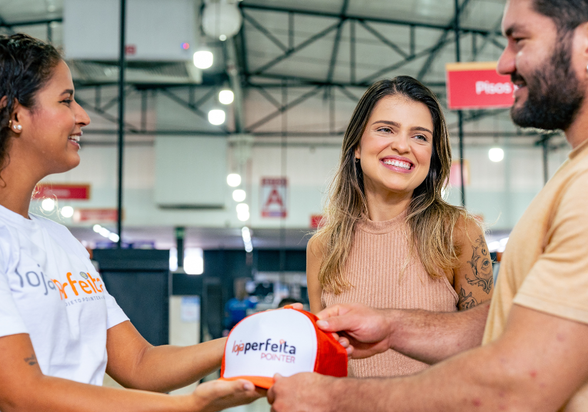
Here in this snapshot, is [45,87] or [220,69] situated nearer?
[45,87]

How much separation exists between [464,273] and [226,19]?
7406mm

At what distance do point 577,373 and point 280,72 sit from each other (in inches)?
587

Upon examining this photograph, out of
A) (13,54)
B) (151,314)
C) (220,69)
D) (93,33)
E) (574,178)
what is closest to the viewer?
(574,178)

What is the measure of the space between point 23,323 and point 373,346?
3.32ft

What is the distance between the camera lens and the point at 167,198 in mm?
14859

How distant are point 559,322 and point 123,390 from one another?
101cm

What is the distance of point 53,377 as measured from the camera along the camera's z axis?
1250mm

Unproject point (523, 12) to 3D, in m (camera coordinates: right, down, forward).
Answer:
(0.49, -0.41, 1.12)

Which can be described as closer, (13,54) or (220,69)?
(13,54)

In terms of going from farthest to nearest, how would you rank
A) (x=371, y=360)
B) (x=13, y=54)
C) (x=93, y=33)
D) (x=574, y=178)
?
1. (x=93, y=33)
2. (x=371, y=360)
3. (x=13, y=54)
4. (x=574, y=178)

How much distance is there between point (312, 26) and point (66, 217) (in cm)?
855

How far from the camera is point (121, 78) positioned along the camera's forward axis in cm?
396

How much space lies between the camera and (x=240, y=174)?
51.5 feet

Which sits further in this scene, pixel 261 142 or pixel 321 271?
pixel 261 142

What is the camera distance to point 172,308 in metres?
7.13

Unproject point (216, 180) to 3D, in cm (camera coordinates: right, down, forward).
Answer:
(-216, -69, 1469)

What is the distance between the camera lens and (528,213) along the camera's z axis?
1.11m

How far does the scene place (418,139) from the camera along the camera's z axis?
2035mm

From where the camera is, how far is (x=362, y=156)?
6.89 feet

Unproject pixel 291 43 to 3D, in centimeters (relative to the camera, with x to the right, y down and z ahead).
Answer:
(-6, -380, 1242)

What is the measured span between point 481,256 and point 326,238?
0.60m

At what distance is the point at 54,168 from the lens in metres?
1.52
